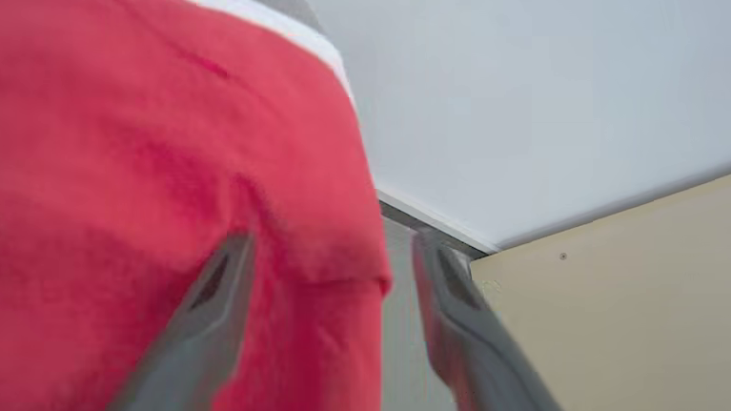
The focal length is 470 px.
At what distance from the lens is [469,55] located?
0.567 meters

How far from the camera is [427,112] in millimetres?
642

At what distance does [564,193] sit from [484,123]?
288 mm

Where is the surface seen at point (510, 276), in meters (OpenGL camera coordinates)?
(0.334, -0.163, -1.073)

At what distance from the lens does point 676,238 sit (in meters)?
0.877

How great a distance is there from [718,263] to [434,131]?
56.3 centimetres

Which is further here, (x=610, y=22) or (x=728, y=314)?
(x=728, y=314)

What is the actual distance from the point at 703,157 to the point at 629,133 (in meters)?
0.189

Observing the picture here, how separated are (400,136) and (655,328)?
1.884 feet

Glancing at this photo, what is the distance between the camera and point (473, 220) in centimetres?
92.2

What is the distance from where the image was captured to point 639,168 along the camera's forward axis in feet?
2.663

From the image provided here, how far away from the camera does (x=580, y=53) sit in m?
0.578

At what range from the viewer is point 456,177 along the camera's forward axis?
789 mm

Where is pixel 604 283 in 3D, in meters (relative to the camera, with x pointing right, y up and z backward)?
(0.483, -0.158, -0.939)

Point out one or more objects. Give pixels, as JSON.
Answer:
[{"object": "narrow dark-and-white skirting", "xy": [425, 220]}]

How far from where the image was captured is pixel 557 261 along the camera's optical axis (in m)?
1.014
